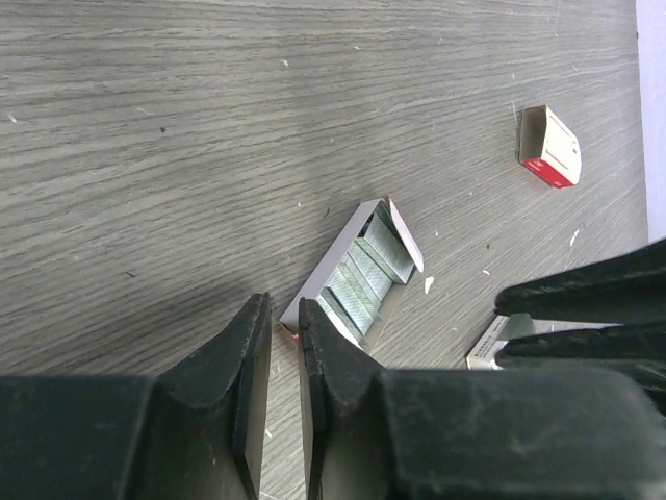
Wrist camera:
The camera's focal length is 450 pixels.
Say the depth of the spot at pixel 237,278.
Somewhere near 151 millimetres.
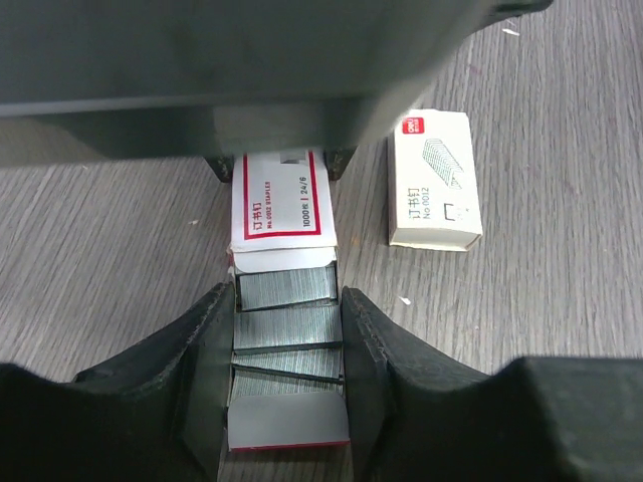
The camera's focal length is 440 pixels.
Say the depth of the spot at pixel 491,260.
Somewhere near 168 millimetres.
